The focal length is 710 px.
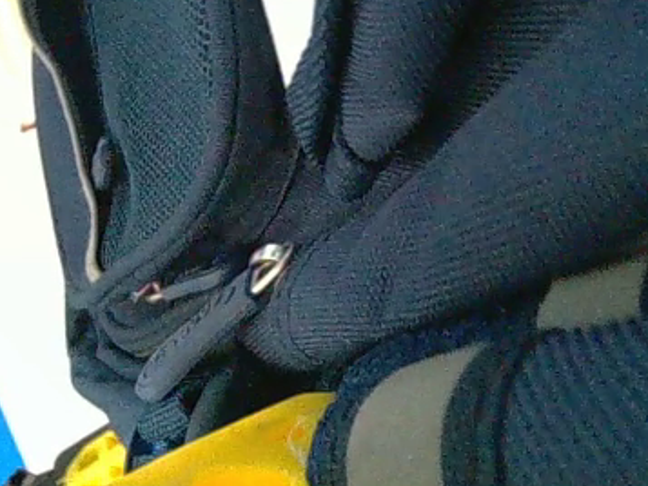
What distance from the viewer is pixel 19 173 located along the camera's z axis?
682 mm

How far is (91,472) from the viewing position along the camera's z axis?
274mm

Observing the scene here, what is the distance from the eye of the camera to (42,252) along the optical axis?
2.291ft

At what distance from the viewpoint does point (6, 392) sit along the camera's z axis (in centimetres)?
68.8
